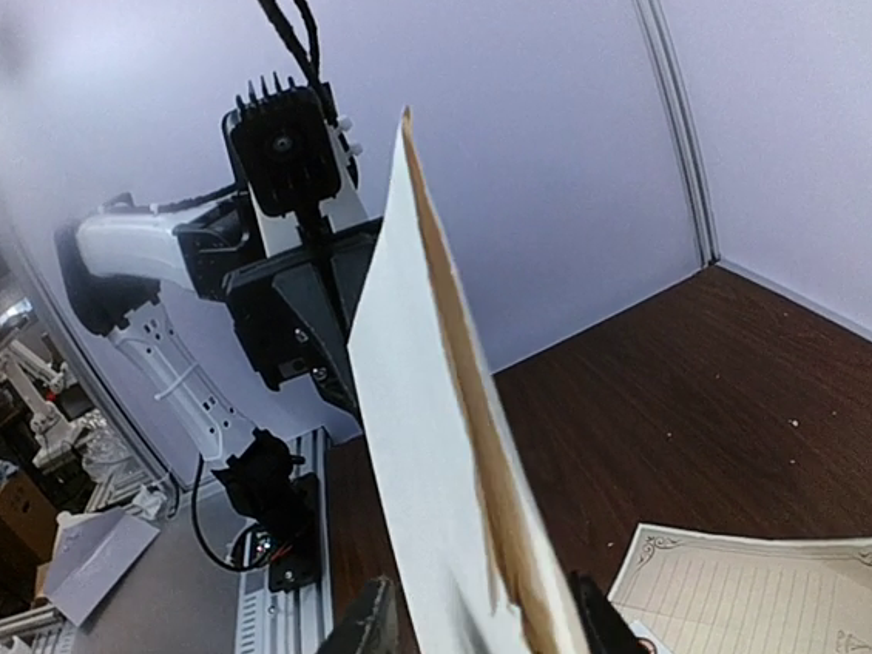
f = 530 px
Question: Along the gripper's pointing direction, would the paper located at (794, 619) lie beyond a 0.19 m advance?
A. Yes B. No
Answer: B.

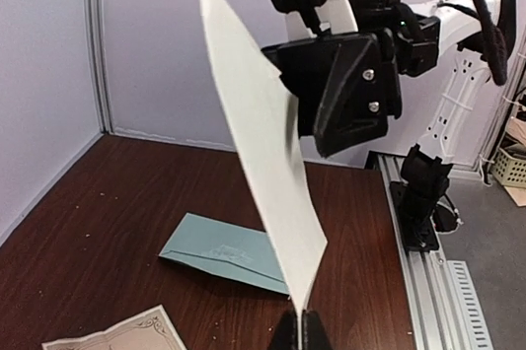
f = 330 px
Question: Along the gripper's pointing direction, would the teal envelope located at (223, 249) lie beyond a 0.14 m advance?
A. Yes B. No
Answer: A.

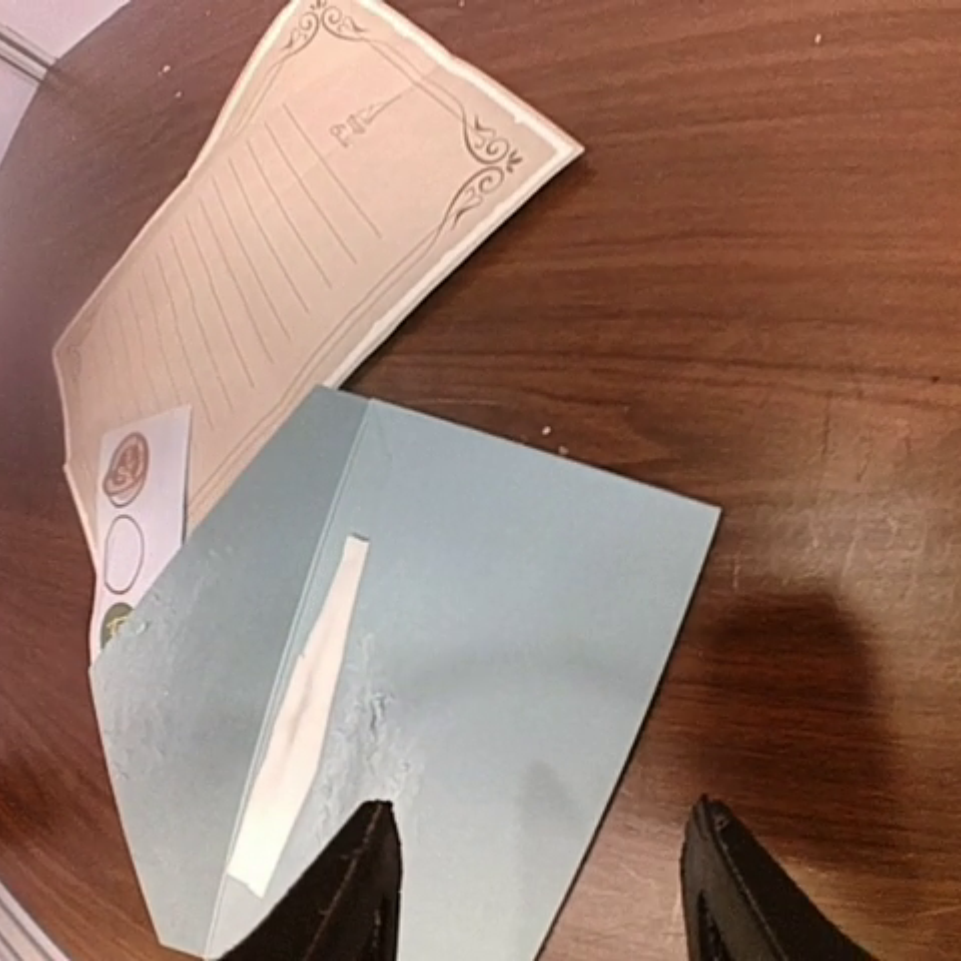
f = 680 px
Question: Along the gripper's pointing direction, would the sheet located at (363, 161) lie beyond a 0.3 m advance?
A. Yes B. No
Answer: B.

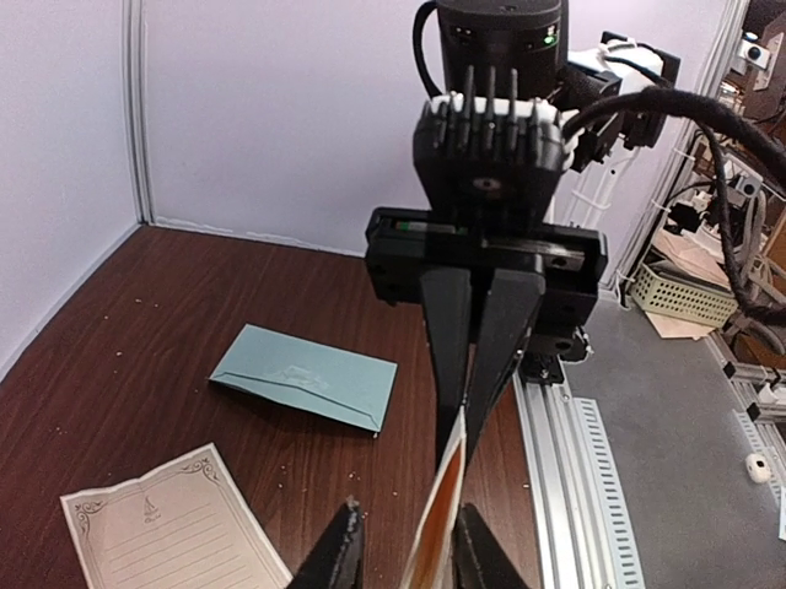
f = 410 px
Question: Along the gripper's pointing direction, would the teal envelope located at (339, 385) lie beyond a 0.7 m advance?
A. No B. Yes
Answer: A.

